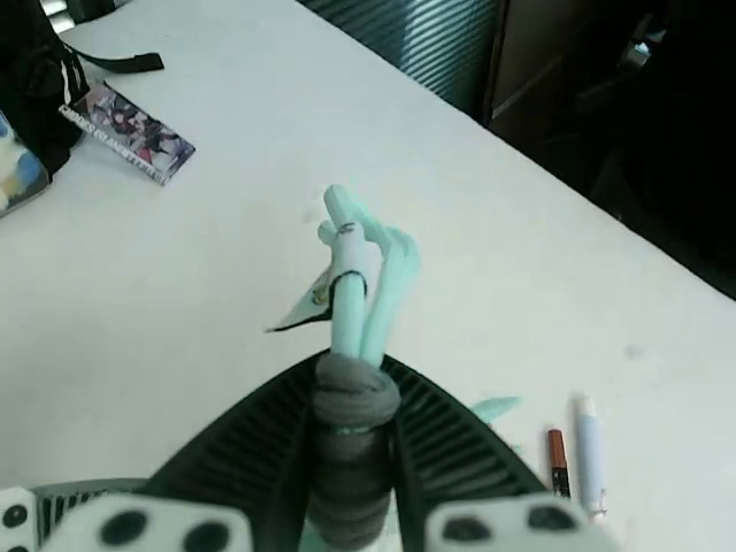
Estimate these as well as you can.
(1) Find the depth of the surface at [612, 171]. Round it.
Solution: Approximately 80 centimetres.
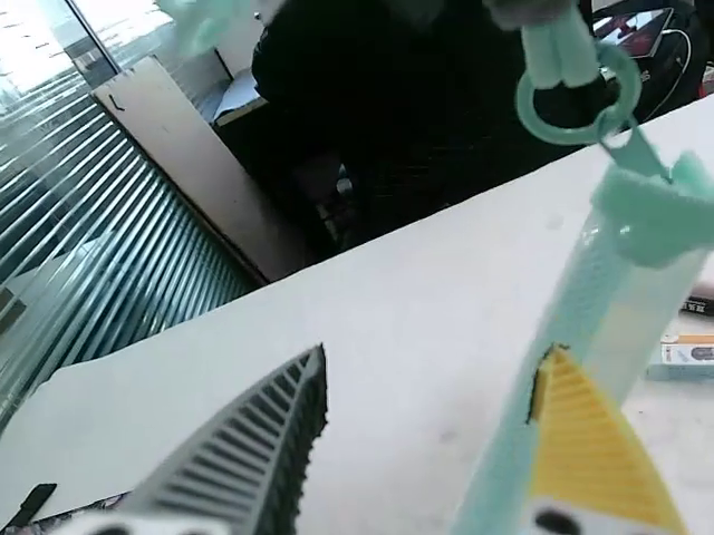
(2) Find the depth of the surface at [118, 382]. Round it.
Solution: Approximately 53 centimetres.
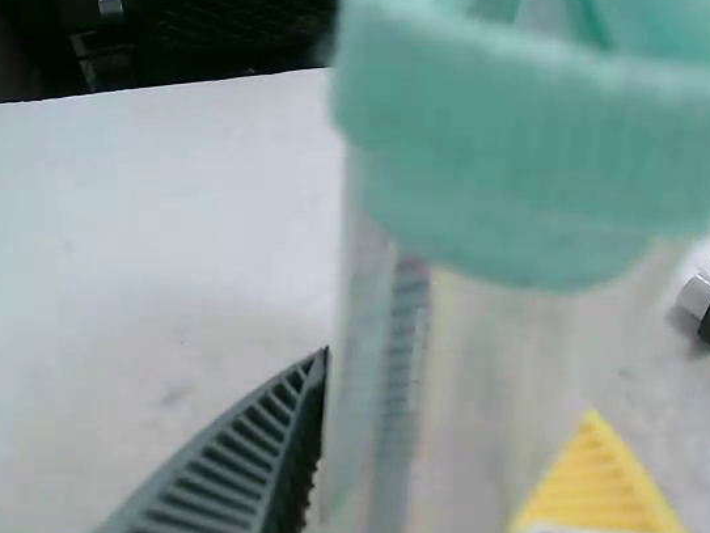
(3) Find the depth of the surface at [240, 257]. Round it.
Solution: Approximately 33 centimetres.
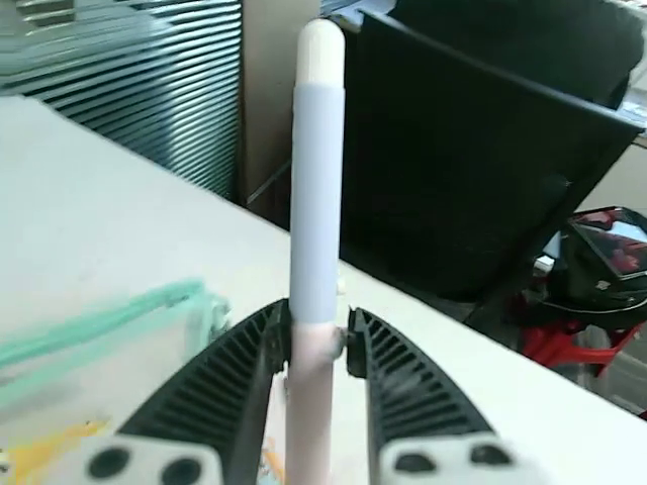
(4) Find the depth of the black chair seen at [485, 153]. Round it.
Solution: Approximately 78 centimetres.
